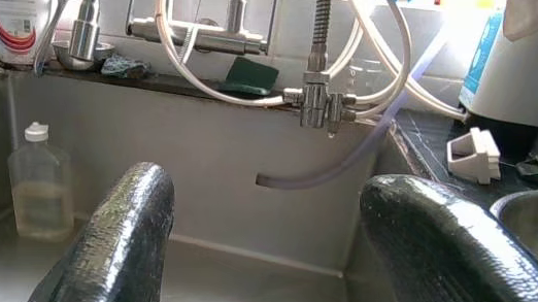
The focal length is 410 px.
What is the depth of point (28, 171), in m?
0.563
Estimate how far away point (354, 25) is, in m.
0.519
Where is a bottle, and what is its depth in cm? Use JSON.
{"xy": [41, 183], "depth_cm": 56.8}
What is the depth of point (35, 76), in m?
0.591
